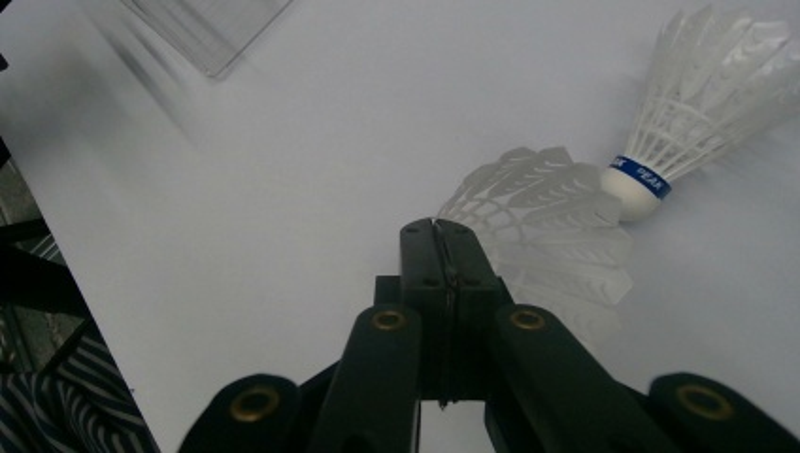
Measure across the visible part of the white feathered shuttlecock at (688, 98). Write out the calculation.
Actual span ≈ 4.9 cm
Opposite edges: (655, 50), (724, 151)
Span in the image = √((724 - 655)² + (151 - 50)²) = 122 px
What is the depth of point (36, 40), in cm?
36.6
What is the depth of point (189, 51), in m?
0.304
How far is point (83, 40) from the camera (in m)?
0.347
